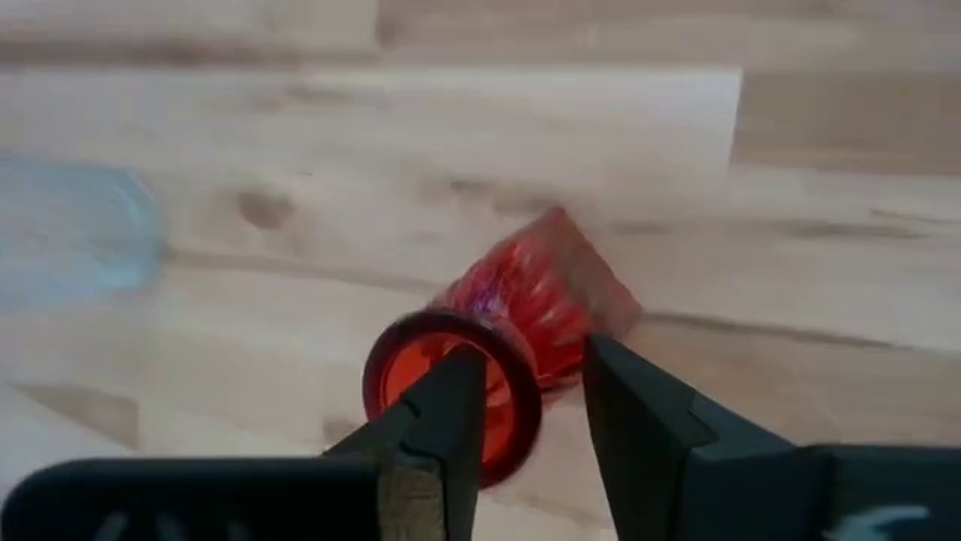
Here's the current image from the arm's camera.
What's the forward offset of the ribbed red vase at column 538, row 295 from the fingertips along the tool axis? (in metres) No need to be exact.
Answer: ~0.02m
